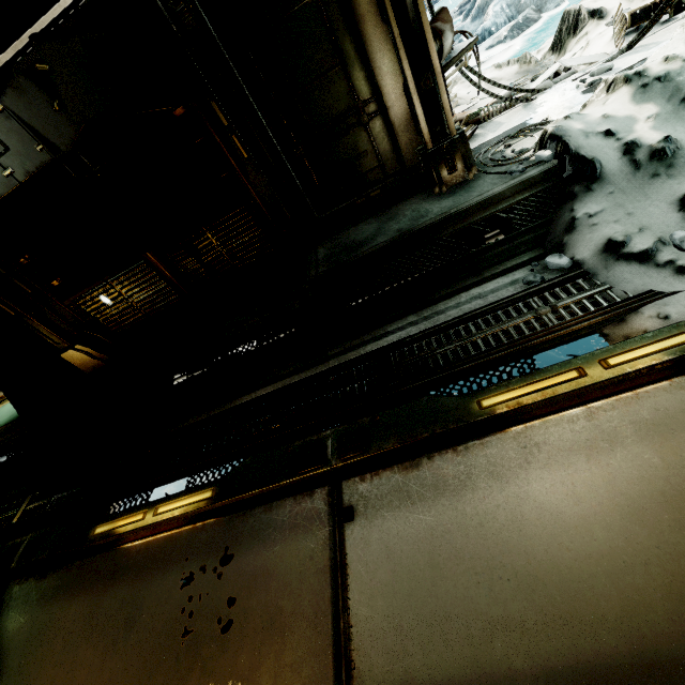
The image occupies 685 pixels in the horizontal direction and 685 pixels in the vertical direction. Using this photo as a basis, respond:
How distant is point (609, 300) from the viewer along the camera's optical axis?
94.3 inches

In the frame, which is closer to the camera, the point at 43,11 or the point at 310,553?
the point at 310,553

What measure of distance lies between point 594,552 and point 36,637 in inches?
158

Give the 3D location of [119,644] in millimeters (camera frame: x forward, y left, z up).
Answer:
(2354, 1533, -2078)

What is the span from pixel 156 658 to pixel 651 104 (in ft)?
17.7

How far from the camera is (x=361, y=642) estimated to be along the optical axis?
5.73 ft

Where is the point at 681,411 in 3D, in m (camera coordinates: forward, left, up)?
(1.78, -1.76, -0.36)

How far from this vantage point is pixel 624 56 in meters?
3.78

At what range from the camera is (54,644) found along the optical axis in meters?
2.60

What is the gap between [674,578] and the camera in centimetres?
141

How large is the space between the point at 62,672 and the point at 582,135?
5.73 m

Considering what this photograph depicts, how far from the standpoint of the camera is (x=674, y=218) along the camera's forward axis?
2379 millimetres

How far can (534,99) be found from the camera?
4.10 meters

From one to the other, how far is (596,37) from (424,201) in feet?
14.8

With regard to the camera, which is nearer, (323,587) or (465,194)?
(323,587)

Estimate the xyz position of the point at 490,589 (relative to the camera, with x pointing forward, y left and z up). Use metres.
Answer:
(1.65, -0.72, -1.19)

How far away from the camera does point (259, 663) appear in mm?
1893

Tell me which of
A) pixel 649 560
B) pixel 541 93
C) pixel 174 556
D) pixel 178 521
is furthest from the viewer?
pixel 541 93

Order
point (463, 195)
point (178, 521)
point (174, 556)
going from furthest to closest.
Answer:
1. point (463, 195)
2. point (178, 521)
3. point (174, 556)

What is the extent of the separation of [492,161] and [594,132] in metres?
0.86

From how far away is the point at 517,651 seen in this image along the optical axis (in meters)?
1.48

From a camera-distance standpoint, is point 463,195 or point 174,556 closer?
point 174,556

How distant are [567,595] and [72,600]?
3602mm
